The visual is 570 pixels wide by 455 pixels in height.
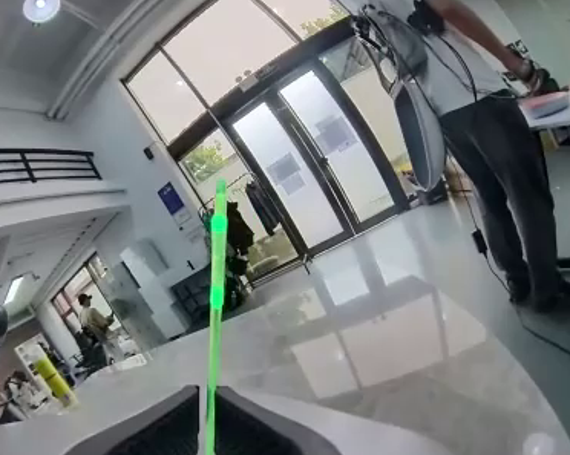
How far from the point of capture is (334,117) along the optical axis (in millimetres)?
3182

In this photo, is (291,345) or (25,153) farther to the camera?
(25,153)

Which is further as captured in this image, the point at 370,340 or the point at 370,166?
the point at 370,166

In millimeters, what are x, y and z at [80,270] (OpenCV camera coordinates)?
(-4476, 797, 3765)

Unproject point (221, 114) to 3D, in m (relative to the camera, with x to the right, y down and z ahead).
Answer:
(-0.818, -1.656, 3.196)

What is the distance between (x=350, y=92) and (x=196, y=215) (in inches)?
105.88

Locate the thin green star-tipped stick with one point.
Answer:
(213,302)

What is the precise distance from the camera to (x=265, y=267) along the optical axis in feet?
11.68

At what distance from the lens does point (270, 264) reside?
3546 millimetres

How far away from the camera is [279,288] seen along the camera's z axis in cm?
288.1

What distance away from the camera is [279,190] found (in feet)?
11.01

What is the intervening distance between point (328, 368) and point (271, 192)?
3.17m

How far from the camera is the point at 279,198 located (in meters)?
3.37

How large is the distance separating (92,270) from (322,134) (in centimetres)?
502.4

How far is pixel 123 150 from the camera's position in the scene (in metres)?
3.11

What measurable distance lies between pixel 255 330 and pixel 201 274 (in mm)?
3048

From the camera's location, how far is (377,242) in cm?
275.9
